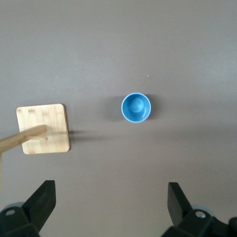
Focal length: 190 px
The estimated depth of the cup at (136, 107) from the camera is 23.8 inches.
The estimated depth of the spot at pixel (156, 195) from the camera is 25.5 inches.
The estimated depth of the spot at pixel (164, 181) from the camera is 25.1 inches.
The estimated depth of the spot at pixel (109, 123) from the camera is 24.5 inches.
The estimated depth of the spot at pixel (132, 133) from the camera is 24.5 inches.
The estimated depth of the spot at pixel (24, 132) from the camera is 20.6 inches.
